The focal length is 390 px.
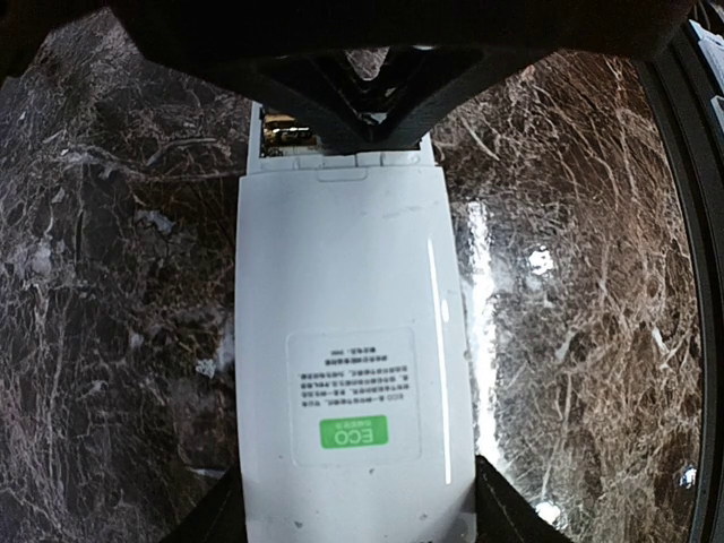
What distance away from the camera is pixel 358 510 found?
0.247 ft

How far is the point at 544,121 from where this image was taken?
122 millimetres

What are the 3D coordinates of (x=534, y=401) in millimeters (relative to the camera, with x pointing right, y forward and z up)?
(54, 102, -38)

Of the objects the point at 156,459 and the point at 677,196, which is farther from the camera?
the point at 677,196

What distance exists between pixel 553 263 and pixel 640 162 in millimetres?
66

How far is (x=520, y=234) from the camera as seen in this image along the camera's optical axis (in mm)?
113

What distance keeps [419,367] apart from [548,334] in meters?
0.049

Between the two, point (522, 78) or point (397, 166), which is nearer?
point (397, 166)

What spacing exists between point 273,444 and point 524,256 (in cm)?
8.8

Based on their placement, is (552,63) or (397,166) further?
(552,63)

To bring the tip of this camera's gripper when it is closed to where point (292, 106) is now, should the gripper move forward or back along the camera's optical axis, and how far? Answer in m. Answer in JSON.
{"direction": "back", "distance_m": 0.019}

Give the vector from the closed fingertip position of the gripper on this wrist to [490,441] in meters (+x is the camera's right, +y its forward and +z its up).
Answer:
(0.037, 0.007, 0.006)

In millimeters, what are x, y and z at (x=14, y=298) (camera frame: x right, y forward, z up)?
(-124, 105, -9)

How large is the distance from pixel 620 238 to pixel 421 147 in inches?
3.11

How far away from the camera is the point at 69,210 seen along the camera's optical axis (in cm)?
11.2

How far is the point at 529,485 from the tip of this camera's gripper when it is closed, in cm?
5.2

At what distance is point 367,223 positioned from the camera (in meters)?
0.094

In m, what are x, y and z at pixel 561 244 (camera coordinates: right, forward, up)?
(0.067, 0.112, 0.009)

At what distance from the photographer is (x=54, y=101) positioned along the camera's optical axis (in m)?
0.123

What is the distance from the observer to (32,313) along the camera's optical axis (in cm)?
10.4

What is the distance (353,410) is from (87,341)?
88 mm

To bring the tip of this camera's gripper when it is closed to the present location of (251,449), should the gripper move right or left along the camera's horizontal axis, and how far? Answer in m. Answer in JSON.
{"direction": "left", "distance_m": 0.025}

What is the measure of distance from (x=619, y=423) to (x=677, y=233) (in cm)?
7.8

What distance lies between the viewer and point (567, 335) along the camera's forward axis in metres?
0.106

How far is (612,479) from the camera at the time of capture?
3.78 inches
